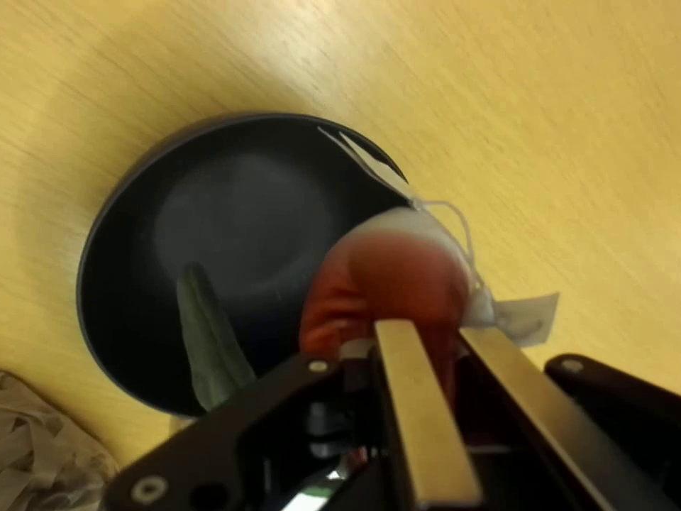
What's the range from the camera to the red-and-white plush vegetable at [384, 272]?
5.9 inches.
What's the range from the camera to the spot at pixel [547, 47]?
12.7 inches.
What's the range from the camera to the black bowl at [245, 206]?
11.6 inches.
